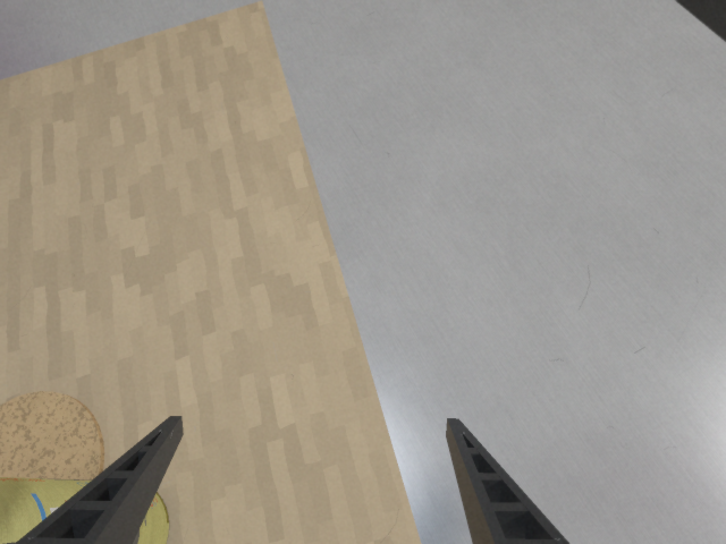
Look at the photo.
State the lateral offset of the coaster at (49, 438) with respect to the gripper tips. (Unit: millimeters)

Left 175mm

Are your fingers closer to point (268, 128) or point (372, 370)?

Point (372, 370)

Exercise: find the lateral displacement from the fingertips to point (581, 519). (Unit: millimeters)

Right 130mm

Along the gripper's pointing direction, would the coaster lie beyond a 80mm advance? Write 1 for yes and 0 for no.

1

